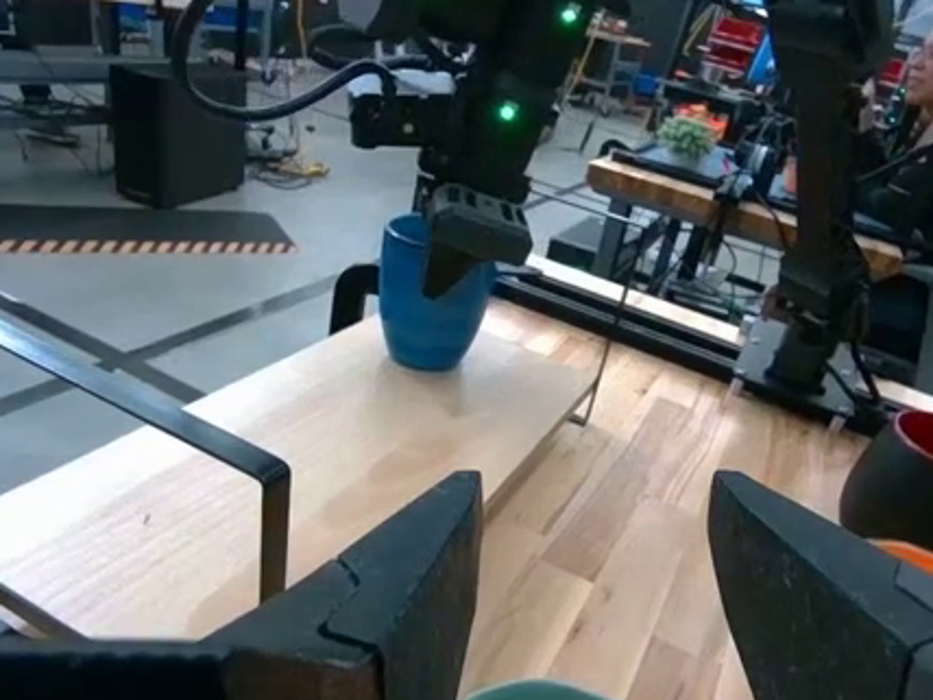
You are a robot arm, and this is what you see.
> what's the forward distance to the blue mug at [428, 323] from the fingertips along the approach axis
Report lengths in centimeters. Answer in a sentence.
Depth-wise, along the approach, the blue mug at [428, 323] lies in front of the fingers by 41.1 cm.
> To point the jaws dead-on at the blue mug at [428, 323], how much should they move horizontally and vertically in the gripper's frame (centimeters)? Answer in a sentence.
The alignment correction needed for the blue mug at [428, 323] in the gripper frame is 9.5 cm to the left and 8.4 cm down.
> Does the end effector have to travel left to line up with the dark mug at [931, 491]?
no
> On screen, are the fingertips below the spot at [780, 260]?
Yes.
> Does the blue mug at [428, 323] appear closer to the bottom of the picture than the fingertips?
No.
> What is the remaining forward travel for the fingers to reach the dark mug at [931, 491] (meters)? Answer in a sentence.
Depth-wise, along the approach, the dark mug at [931, 491] lies in front of the fingers by 0.313 m.
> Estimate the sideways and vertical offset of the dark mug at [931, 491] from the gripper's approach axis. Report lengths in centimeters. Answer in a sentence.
The sideways and vertical offset from the gripper's axis to the dark mug at [931, 491] is 24.6 cm to the right and 17.0 cm down.
